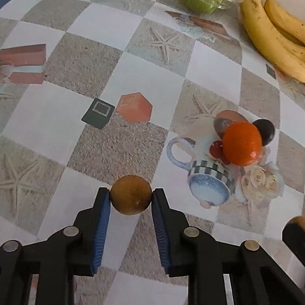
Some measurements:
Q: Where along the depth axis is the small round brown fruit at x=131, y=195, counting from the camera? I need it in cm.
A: roughly 11.4 centimetres
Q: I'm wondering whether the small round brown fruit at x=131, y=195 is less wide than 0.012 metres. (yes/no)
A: no
